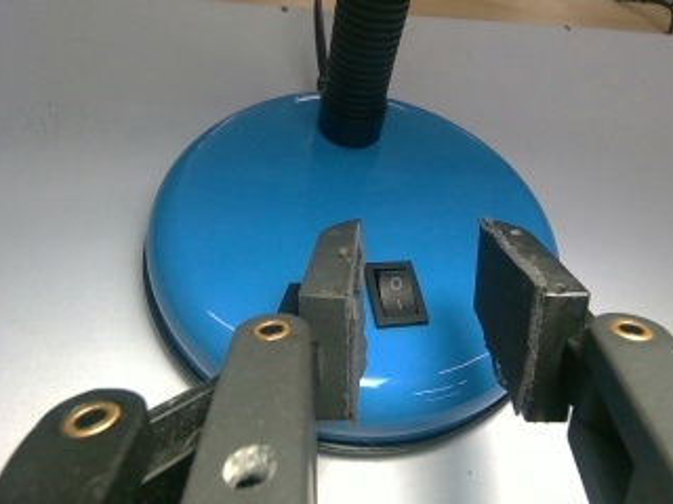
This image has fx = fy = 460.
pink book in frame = No.
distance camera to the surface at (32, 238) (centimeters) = 15.6
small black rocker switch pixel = (396, 295)
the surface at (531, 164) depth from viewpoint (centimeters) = 21.4
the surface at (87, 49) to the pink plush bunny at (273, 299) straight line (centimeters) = Not in frame.
